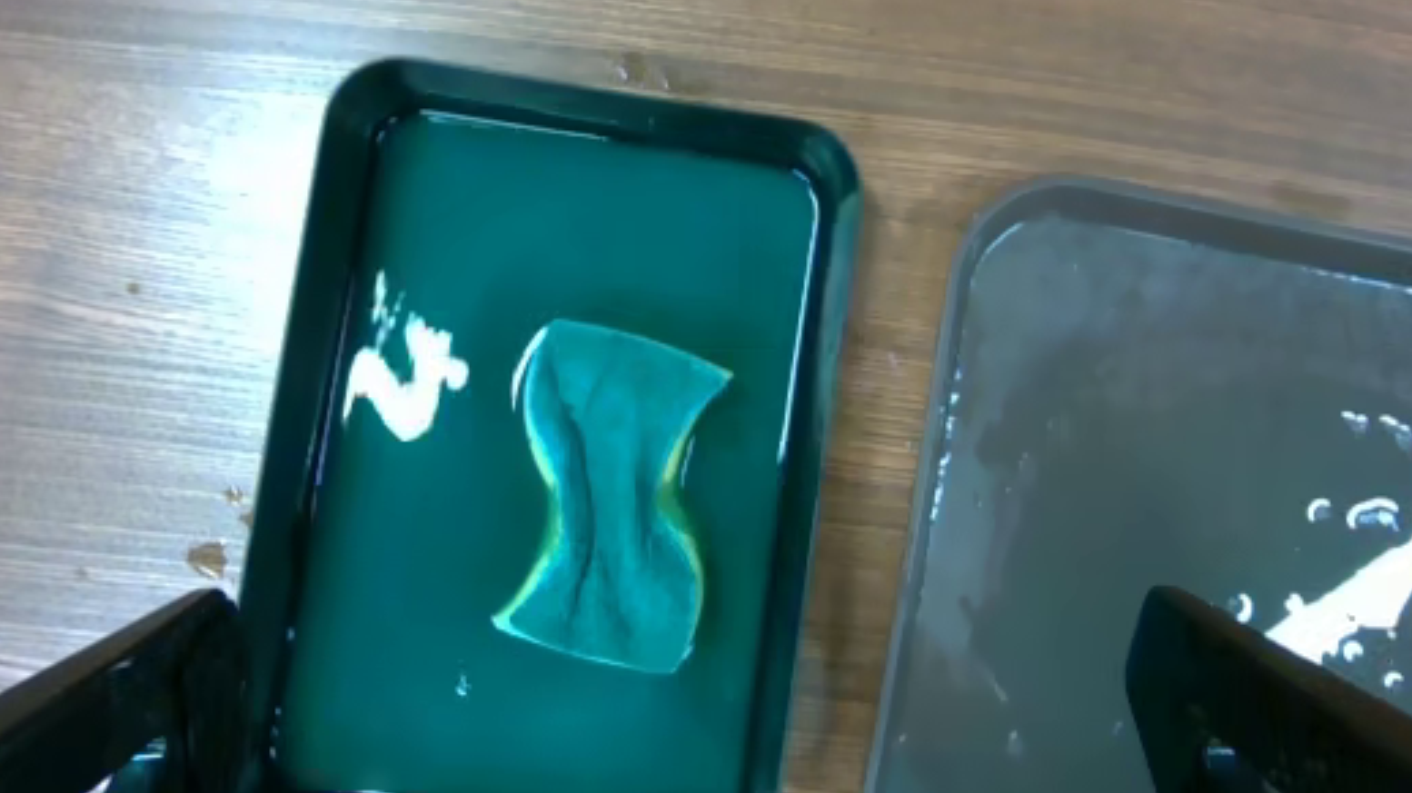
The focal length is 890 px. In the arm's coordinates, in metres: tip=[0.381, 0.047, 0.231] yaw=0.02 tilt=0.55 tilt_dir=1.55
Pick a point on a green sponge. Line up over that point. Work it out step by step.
Green sponge: pixel (614, 391)
Spot straight below the gripper: (672, 476)
Gap right in the image: about -0.020 m
Gap up in the image: about 0.029 m
Image right, in the arm's axes = (cos(yaw), sin(yaw)) = (cos(0.02), sin(0.02)) = (1.000, 0.020)
Image up, in the arm's axes = (-sin(yaw), cos(yaw)) = (-0.020, 1.000)
Move = gap right * image right + gap up * image up = -0.020 * (1.000, 0.020) + 0.029 * (-0.020, 1.000) = (-0.021, 0.029) m
Goal = tip + move = (0.381, 0.047) + (-0.021, 0.029) = (0.360, 0.076) m
Length of the move = sqrt((-0.021)^2 + 0.029^2) = 0.036 m
Lined up before moving (within 0.02 m)? 0.036 >= 0.02, so no
